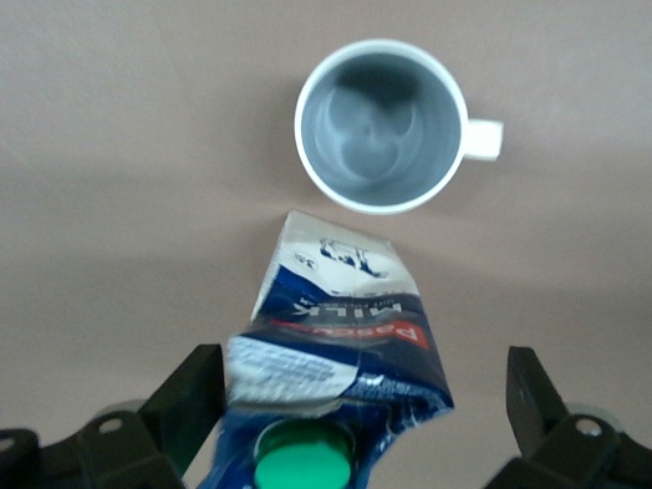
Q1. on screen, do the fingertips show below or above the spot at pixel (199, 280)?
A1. Below

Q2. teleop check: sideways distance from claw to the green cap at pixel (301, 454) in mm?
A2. 14mm to the left

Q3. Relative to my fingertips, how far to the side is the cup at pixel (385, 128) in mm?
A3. 3mm to the right

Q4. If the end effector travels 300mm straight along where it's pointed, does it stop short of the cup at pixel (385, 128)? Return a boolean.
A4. False

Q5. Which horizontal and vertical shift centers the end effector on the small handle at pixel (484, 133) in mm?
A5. 56mm to the right; 86mm up

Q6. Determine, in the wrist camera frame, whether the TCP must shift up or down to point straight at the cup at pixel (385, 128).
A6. Up

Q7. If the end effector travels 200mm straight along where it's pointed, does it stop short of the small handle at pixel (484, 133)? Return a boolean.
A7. False

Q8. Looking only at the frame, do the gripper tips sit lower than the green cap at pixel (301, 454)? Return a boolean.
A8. False

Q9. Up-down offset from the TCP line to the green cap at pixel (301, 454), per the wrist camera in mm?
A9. 3mm down

